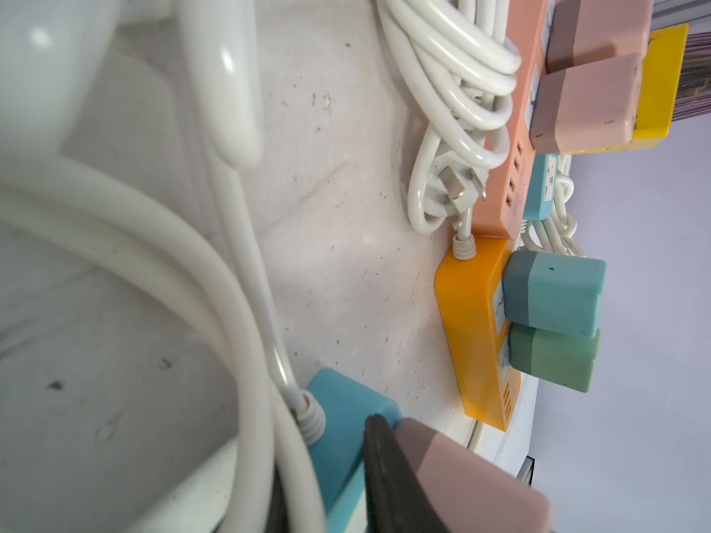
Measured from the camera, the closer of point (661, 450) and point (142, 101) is point (142, 101).
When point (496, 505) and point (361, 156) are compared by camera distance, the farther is point (361, 156).
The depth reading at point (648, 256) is 20 inches.
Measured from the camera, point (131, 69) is 2 inches away.
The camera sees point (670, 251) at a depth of 19 inches.
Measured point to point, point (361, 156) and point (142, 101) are 3 inches apart.
